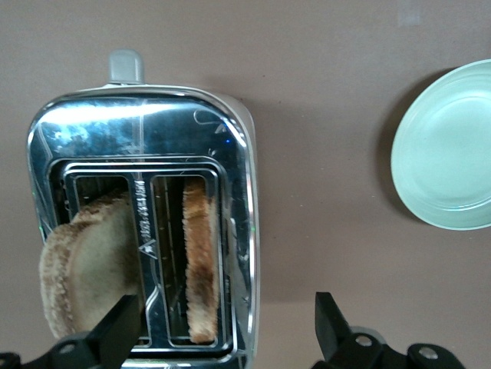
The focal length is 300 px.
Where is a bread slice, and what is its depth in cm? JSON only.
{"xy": [198, 209], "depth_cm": 19.8}
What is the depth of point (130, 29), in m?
0.335
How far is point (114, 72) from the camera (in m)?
0.234
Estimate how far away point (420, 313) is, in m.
0.434
